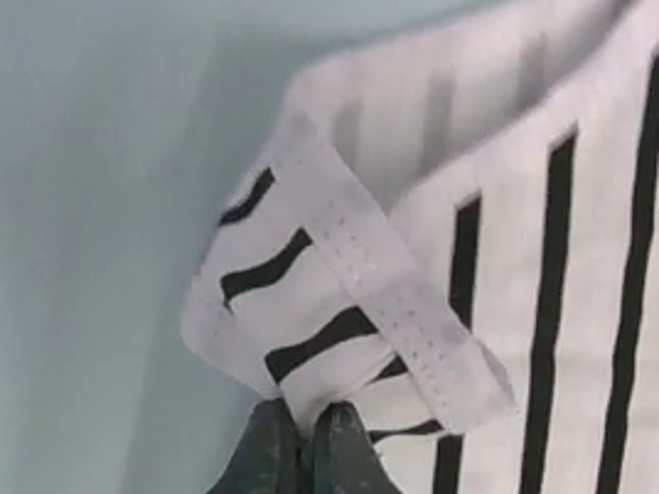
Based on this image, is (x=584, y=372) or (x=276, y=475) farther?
(x=584, y=372)

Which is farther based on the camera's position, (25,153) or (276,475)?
(25,153)

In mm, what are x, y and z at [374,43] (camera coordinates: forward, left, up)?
(191, -9, 40)

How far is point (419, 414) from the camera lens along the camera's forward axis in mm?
178

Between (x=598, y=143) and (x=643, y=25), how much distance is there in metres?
0.024

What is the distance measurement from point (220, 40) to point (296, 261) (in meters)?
0.047

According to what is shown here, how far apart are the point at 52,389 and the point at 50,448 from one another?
12 mm

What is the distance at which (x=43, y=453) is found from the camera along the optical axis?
19.2cm

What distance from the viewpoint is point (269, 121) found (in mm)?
190

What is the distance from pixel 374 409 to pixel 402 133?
0.183ft

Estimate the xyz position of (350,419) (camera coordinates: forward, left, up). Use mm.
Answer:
(134, -3, -24)

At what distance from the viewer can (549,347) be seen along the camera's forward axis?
0.666 feet

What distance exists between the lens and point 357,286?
173mm

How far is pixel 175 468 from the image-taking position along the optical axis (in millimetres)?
197

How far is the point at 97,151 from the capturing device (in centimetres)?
18.6

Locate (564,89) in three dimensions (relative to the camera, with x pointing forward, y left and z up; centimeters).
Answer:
(19.3, -4.6, 3.1)

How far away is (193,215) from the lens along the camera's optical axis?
190mm

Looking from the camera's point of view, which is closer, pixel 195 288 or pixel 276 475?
pixel 276 475

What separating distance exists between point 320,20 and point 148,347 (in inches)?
2.86

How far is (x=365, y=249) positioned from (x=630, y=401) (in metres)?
0.076

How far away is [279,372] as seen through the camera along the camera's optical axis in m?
0.169
